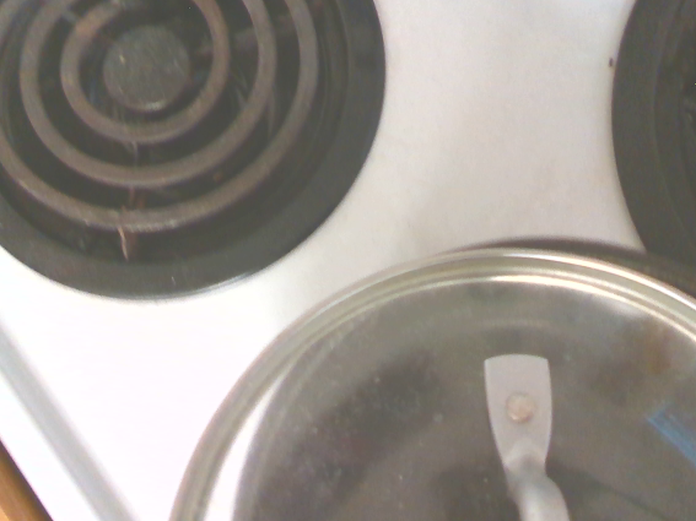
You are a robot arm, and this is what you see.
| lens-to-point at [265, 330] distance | 286 mm |
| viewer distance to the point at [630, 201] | 276 mm |
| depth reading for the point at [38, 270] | 292 mm |
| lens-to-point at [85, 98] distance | 296 mm |
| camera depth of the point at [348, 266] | 287 mm |
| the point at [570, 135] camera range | 290 mm |
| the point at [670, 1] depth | 288 mm |
